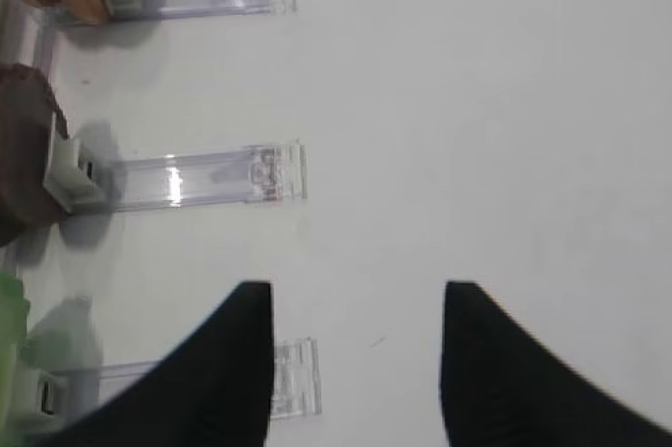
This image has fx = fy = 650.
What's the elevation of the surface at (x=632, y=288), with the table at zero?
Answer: It's 0.0 cm up.
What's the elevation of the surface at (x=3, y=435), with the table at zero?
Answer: Its height is 4.4 cm.
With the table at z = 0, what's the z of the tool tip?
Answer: The drop is 23.8 cm.
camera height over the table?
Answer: It's 35.9 cm up.
